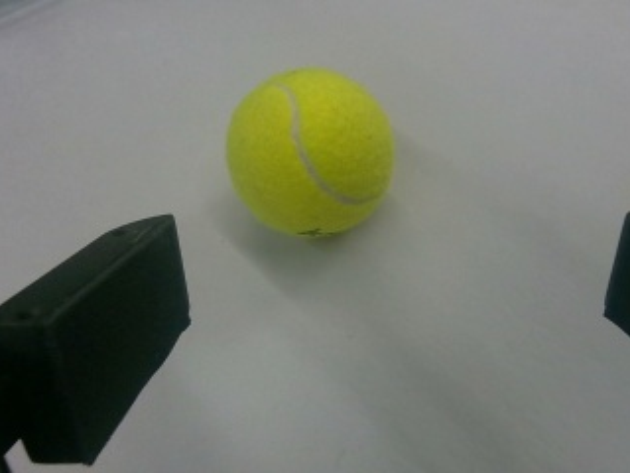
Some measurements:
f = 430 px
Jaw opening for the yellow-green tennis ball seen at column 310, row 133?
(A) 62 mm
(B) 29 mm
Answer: A
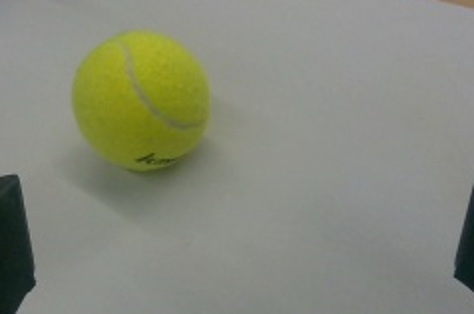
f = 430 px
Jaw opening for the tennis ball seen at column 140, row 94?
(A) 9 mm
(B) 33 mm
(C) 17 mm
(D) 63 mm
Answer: D
